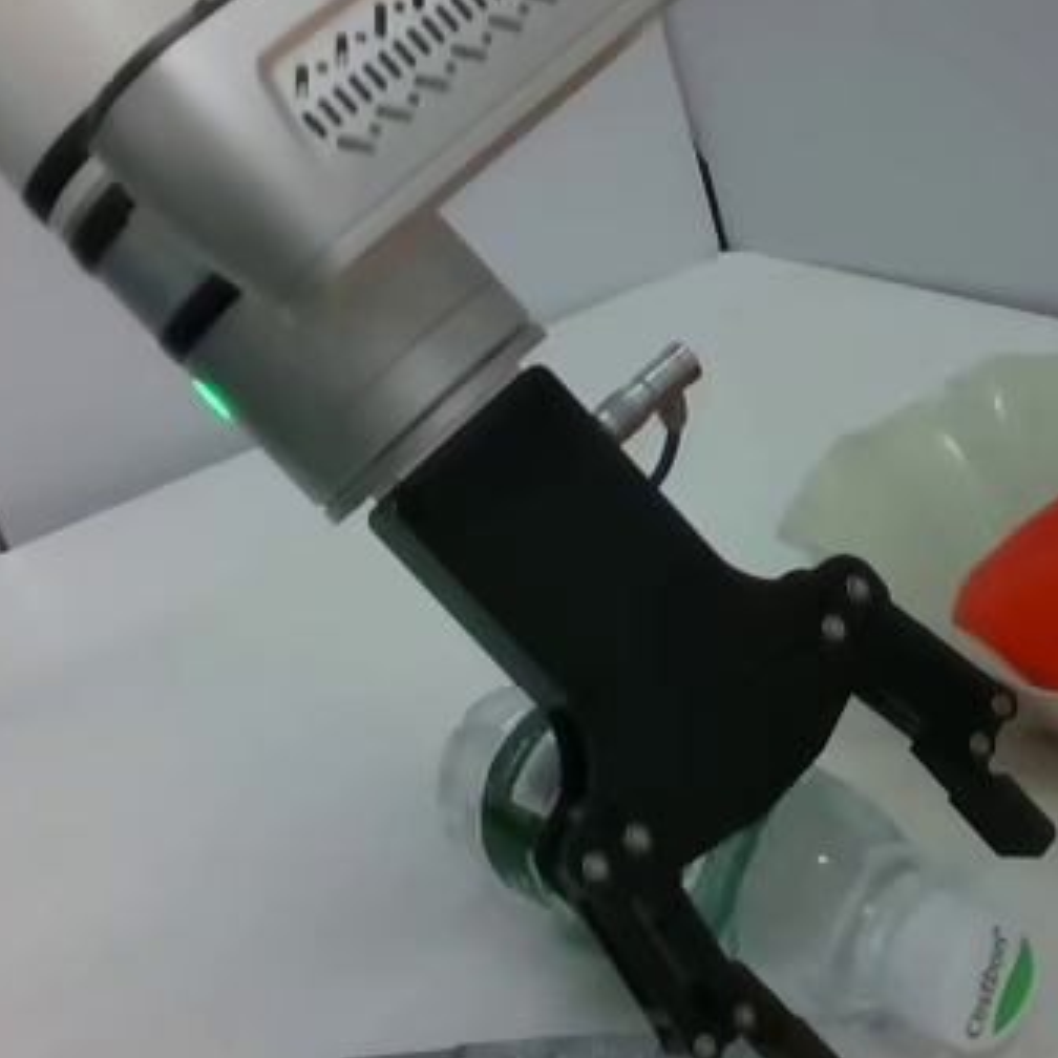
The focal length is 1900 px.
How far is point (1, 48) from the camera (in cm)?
32.4
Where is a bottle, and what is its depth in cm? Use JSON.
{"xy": [820, 895], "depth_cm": 42.3}
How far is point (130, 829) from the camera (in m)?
0.616
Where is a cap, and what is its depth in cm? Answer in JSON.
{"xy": [958, 961], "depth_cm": 39.5}
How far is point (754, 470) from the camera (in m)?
0.761
